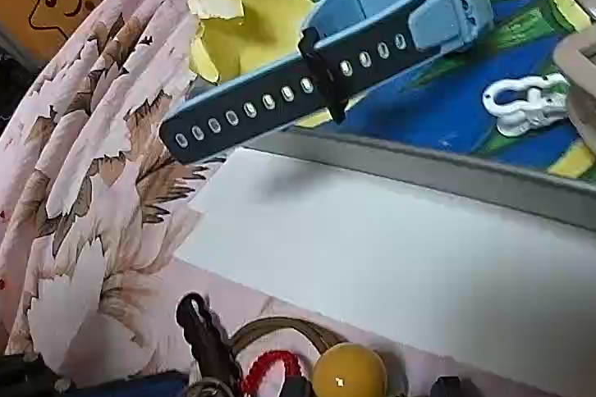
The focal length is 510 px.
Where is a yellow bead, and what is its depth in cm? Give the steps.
Pixel: (350, 378)
Edge pixels: (311, 378), (387, 374)
Span in the image = sqrt((387 - 311)^2 + (378 - 374)^2) = 76 px
Real span ≈ 1.8 cm
Depth = focal length * real span / span in the image = 510 * 1.8 / 76 = 12.1 cm
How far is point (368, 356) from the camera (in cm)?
11.6
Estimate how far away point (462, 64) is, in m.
0.16
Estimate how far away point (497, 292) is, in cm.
12.5
